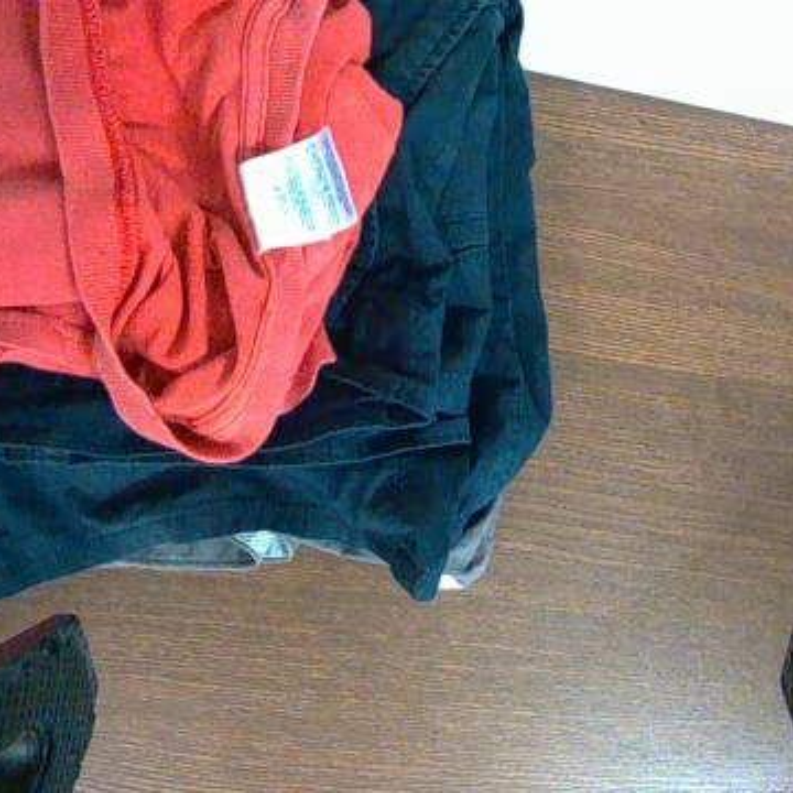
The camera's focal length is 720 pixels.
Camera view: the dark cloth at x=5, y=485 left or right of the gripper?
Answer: Left.
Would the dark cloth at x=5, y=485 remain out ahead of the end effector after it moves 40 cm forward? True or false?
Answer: False.
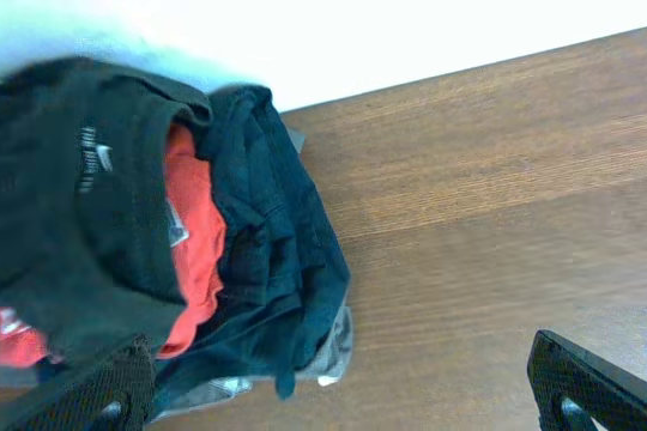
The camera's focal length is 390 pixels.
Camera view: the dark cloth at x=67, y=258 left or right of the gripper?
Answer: Left.
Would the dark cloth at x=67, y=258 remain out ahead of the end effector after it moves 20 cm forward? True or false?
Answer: False.
